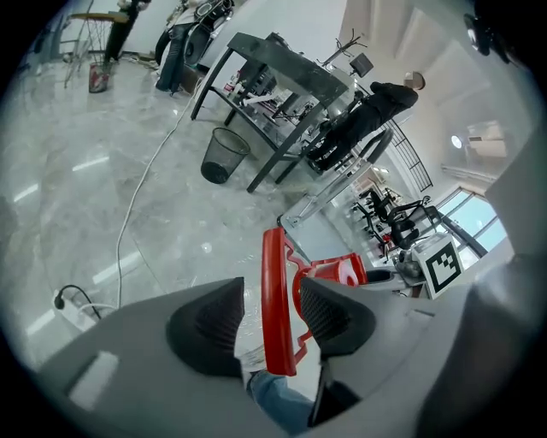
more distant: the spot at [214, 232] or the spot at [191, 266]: spot at [214, 232]
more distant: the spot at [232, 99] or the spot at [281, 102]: spot at [281, 102]
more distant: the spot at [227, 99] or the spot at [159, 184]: spot at [227, 99]
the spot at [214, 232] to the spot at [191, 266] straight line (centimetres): 20
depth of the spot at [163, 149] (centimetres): 60
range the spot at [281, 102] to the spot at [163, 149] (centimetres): 257
